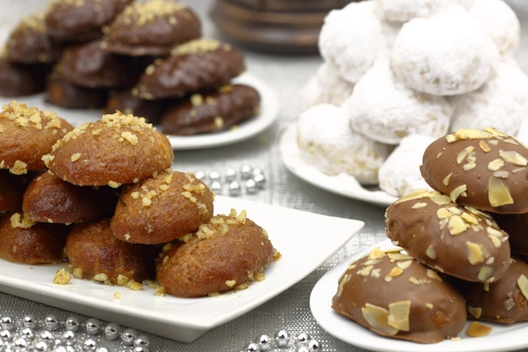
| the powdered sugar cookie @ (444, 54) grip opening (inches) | 2 |
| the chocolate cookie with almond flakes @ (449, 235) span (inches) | 2 |
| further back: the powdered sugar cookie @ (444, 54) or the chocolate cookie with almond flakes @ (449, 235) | powdered sugar cookie |
